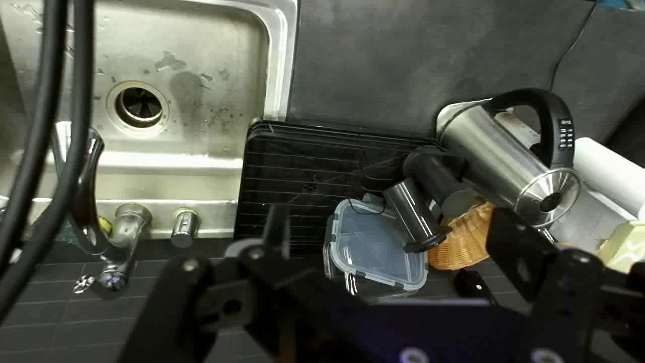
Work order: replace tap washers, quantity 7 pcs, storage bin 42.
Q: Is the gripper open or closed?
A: The gripper looks open, with its dark fingers spread apart.
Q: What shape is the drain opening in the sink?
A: The drain opening is round.
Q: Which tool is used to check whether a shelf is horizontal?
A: A spirit level
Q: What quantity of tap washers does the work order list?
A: 7 pcs
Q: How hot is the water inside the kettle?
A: I can't tell from the photo how hot any water in the kettle is.
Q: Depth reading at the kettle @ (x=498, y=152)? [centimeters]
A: 62.1 cm.
